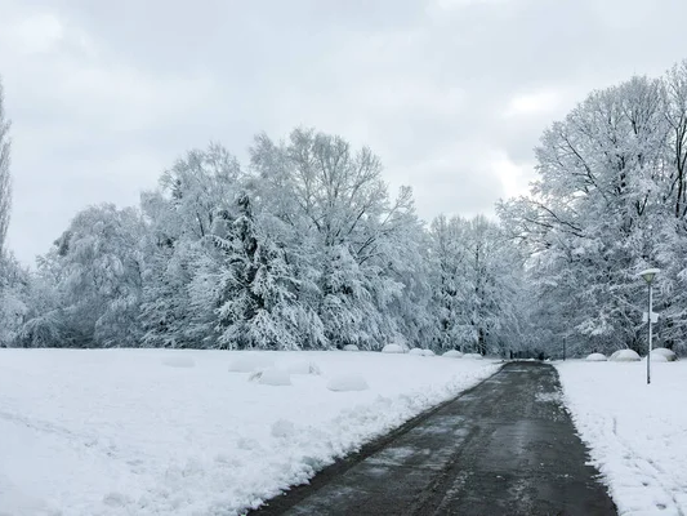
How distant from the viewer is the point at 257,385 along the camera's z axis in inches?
570

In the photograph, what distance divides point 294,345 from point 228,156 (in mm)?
14865

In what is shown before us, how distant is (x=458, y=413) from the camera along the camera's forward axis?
471 inches

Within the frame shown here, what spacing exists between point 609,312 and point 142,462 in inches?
1244

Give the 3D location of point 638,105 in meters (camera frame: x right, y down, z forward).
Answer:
(18.77, -9.72, 33.99)

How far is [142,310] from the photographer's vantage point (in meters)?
37.8

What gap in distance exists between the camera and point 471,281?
2014 inches

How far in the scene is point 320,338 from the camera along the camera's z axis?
103 ft

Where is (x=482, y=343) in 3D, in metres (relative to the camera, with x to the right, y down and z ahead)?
(13.69, 8.45, 52.11)

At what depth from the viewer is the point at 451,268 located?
171 feet

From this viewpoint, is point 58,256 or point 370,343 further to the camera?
point 58,256

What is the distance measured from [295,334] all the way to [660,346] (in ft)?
74.3

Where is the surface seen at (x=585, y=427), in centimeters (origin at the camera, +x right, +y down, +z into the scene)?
(463, 324, 1018)

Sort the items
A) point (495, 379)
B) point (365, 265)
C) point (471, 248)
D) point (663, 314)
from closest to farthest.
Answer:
1. point (495, 379)
2. point (663, 314)
3. point (365, 265)
4. point (471, 248)

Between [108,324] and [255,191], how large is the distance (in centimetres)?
1477

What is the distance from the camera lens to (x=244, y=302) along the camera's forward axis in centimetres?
3093

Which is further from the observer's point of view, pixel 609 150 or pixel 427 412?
pixel 609 150

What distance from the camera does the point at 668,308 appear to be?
3026 centimetres

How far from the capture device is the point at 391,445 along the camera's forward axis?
8.37 meters

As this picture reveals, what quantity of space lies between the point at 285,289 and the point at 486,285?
27422mm

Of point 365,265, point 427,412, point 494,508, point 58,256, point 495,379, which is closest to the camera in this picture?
point 494,508

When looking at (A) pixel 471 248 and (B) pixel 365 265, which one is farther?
(A) pixel 471 248

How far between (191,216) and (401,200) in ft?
48.4
